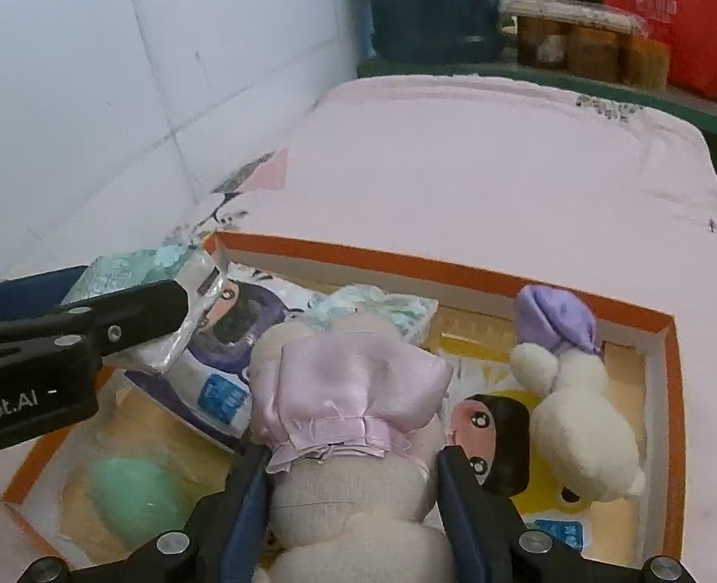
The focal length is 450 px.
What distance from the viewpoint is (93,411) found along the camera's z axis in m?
0.09

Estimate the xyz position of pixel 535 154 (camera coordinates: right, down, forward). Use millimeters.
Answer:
(177, -142, 413)

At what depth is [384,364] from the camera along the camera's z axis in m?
0.11

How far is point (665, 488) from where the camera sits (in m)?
0.14

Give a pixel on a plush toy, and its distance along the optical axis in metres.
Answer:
[353, 498], 0.093 metres

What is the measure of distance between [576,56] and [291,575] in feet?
2.81

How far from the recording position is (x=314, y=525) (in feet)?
0.29

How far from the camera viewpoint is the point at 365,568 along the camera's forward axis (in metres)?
0.08

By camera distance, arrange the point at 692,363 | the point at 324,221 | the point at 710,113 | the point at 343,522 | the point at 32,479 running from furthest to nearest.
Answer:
the point at 710,113
the point at 324,221
the point at 692,363
the point at 32,479
the point at 343,522

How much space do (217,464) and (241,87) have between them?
0.44 m

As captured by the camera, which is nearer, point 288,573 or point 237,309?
point 288,573

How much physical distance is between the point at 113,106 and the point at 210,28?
0.16 m

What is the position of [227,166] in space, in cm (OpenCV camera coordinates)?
(-15.0, -14.7, 48.8)

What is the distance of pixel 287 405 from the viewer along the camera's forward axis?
0.11 metres

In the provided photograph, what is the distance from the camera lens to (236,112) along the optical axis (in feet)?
1.60

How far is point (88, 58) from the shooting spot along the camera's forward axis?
0.928 ft

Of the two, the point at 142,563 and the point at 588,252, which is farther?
the point at 588,252

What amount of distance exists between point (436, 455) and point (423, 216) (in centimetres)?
25.9

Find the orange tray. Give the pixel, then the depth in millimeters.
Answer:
(667, 425), 167 millimeters
